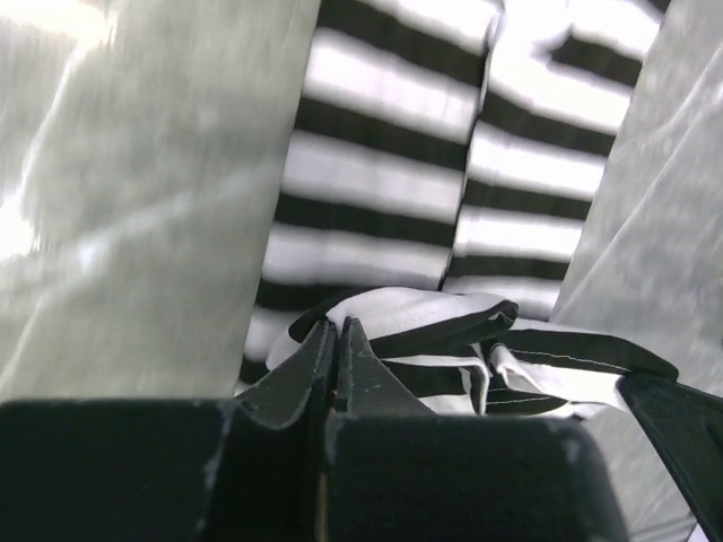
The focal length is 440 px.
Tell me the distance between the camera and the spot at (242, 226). 182 mm.
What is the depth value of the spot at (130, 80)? 147 mm.
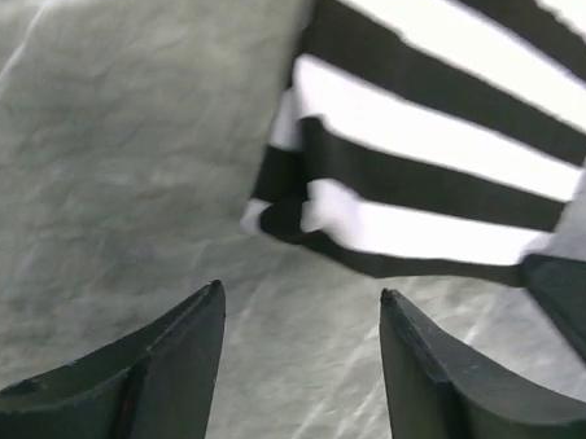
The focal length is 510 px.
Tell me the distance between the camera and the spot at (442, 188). 212 mm.
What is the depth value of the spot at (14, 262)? 140 mm.
